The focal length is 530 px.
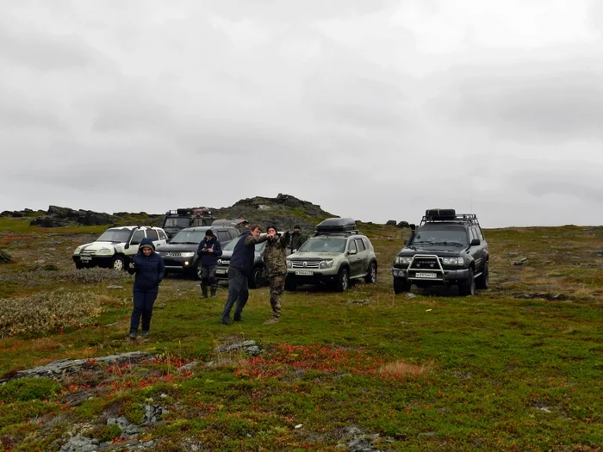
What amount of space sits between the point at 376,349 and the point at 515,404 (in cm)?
327

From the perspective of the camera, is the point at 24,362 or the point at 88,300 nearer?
the point at 24,362

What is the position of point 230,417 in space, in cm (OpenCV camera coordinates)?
(-83, 224, 615)

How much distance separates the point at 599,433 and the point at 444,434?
1.60m

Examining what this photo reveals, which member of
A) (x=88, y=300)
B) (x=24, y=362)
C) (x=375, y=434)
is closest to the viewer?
(x=375, y=434)

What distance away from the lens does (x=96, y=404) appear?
682 centimetres

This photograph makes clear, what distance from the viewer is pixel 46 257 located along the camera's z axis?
119 feet

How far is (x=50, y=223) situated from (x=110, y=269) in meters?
61.3

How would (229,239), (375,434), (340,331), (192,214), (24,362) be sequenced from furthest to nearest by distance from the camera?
(192,214) → (229,239) → (340,331) → (24,362) → (375,434)

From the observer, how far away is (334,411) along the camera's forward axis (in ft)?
21.3

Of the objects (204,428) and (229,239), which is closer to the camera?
(204,428)

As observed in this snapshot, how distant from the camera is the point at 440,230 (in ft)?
61.6

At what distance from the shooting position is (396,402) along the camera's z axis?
6758 millimetres

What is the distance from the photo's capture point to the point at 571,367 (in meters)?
8.31

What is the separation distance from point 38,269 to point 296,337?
20.3 meters

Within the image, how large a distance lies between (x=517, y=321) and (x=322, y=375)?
6617 mm

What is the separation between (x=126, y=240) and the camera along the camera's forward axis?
84.4 feet

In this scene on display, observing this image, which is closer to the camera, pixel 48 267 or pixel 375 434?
pixel 375 434

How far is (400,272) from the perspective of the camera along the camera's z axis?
1730cm

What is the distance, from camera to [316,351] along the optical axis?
9281mm

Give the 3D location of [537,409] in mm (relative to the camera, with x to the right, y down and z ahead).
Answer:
(2897, 2248, 6461)

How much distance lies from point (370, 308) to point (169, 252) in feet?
34.5

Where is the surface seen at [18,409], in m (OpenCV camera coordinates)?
(-3.75, 2.43, 6.99)
